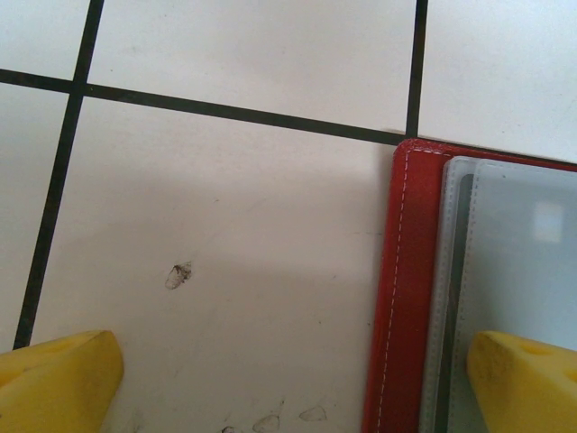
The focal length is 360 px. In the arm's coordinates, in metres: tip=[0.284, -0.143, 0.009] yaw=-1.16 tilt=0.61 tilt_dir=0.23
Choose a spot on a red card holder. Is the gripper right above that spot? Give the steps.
Red card holder: pixel (407, 270)
Where the gripper would land: (289, 344)
Gap right in the image ≈ 0.032 m
Gap up in the image ≈ 0.021 m
Image right, in the arm's axes = (cos(yaw), sin(yaw)) = (cos(-1.16), sin(-1.16)) = (0.399, -0.917)
Image up, in the arm's axes = (-sin(yaw), cos(yaw)) = (0.917, 0.399)
Move = gap right * image right + gap up * image up = 0.032 * (0.399, -0.917) + 0.021 * (0.917, 0.399) = (0.032, -0.021) m
Goal = tip + move = (0.284, -0.143) + (0.032, -0.021) = (0.316, -0.164) m
Distance to move = sqrt(0.032^2 + (-0.021)^2) = 0.038 m
Lined up (within 0.02 m)? 0.038 >= 0.02, so no
